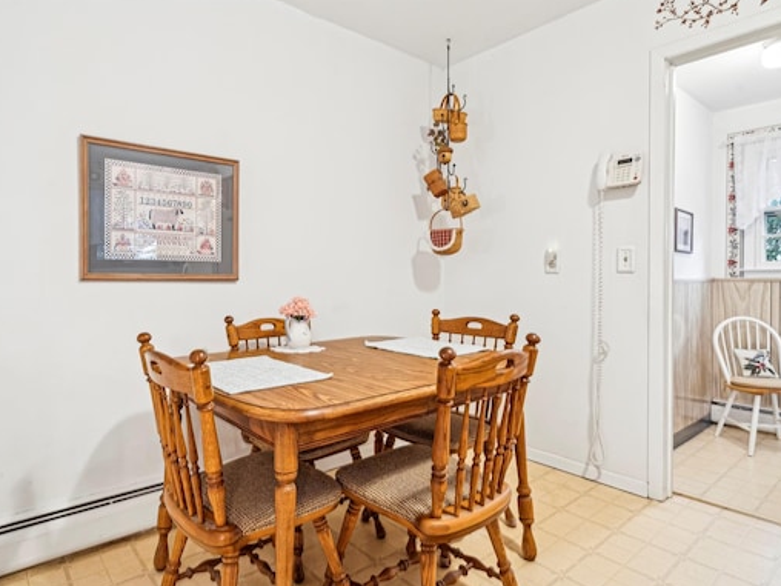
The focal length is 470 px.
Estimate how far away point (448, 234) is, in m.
2.881
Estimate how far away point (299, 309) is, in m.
2.031
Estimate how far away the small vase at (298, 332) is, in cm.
205.1
